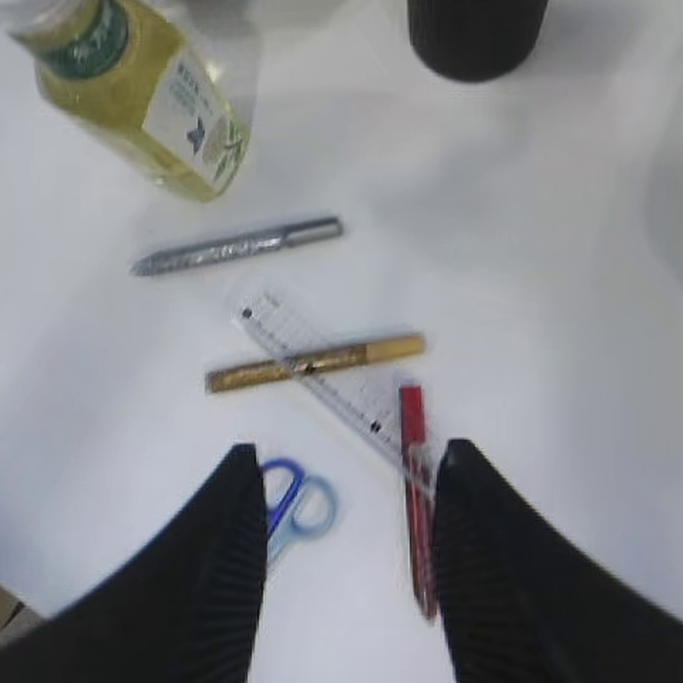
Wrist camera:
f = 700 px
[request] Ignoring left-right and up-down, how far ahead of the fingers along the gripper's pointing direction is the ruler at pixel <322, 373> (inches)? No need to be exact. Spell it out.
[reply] Ten inches
